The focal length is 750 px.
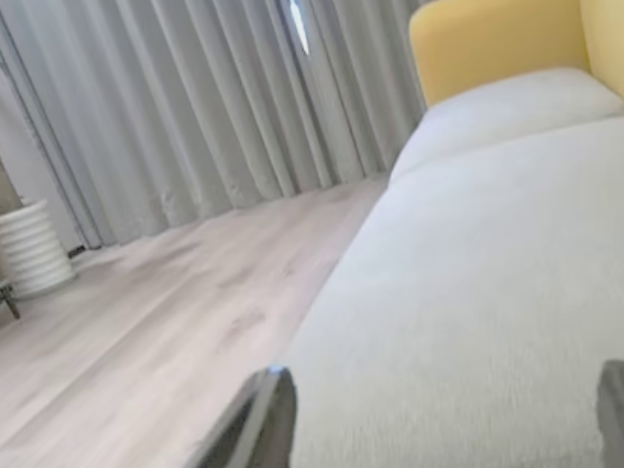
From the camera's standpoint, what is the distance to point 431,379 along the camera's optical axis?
56.6 cm

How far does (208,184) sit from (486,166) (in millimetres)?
2767

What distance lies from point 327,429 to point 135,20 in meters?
3.463

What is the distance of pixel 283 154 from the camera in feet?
12.279

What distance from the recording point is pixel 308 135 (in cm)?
368.6

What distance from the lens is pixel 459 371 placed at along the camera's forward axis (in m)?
0.564

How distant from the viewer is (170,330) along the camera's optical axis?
7.409 ft

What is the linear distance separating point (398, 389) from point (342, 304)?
25.5 cm

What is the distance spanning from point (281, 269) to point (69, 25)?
77.79 inches

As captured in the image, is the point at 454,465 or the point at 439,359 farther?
the point at 439,359

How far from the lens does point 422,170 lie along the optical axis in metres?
1.419

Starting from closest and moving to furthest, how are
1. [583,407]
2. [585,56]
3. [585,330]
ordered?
1. [583,407]
2. [585,330]
3. [585,56]

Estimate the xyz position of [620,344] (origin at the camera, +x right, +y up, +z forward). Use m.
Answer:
(0.224, -0.079, 0.515)

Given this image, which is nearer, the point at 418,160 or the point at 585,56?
the point at 418,160

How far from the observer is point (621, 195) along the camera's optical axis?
33.53 inches

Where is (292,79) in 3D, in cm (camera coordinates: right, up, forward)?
(-7.6, 70.2, 364.2)

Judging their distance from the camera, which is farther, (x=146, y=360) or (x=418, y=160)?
(x=146, y=360)

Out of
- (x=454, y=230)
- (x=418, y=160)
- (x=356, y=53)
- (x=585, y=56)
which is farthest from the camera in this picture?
(x=356, y=53)

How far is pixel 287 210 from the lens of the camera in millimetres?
3442

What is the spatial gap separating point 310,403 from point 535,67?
2166mm

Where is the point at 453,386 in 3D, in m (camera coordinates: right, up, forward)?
(0.106, -0.115, 0.550)

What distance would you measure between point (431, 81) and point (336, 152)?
1.048 metres

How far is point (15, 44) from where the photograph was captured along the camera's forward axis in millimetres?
3910
